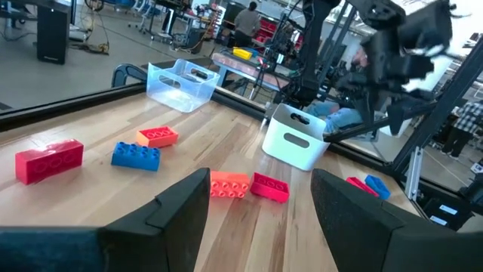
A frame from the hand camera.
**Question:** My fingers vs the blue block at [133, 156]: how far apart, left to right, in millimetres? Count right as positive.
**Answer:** -167

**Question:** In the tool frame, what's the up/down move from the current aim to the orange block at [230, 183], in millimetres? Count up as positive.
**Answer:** -132

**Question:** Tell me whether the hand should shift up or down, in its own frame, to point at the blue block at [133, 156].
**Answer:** down

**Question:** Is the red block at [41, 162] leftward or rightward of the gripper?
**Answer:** left

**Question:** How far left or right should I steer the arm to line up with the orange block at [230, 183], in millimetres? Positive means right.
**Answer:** -30

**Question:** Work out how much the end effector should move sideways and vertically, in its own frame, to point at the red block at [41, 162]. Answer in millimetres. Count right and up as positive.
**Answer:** [-236, -62]

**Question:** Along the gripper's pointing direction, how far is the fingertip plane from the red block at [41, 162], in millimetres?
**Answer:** 147

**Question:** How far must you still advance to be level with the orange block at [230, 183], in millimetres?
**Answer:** 221

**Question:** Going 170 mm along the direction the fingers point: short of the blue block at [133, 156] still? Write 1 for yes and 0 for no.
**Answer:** 1

